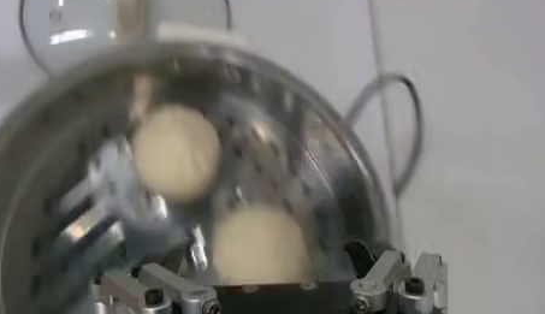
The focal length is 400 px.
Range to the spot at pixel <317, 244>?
~32 centimetres.

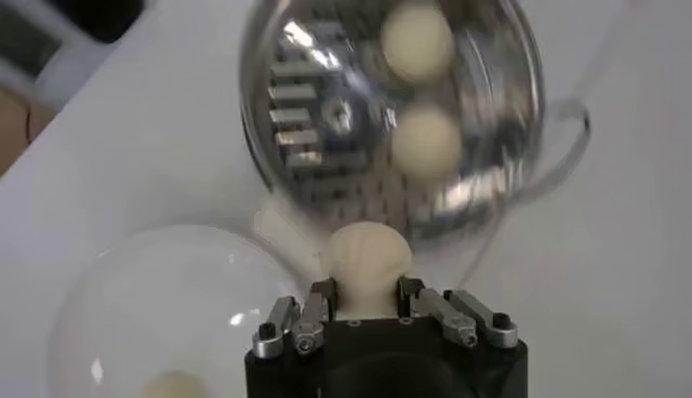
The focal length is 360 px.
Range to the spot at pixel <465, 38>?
~37 centimetres.

